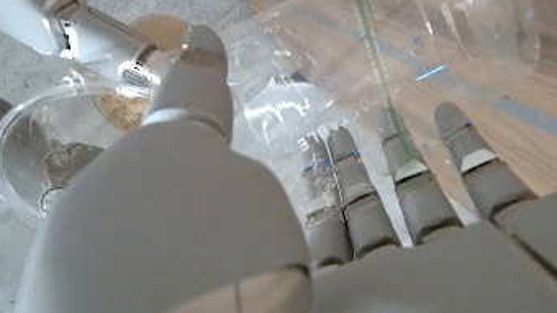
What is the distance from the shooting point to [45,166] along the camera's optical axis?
17.8cm

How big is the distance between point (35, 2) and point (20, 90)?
2.575ft

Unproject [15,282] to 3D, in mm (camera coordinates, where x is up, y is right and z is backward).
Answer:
(-294, -655, -1001)

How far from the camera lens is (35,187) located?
0.178 m

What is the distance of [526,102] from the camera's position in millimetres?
245

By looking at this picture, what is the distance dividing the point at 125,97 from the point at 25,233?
3.171 ft

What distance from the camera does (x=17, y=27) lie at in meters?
0.160

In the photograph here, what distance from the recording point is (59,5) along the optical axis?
0.159m

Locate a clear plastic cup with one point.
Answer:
(431, 7)

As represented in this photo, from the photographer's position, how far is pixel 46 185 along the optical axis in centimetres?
17.9

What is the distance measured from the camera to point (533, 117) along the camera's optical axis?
250 mm

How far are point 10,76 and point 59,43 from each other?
30.44 inches

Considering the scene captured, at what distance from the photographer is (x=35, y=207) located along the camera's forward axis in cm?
18.0

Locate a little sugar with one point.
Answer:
[136, 100]

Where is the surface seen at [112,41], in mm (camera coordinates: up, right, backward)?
(45, -69, -163)
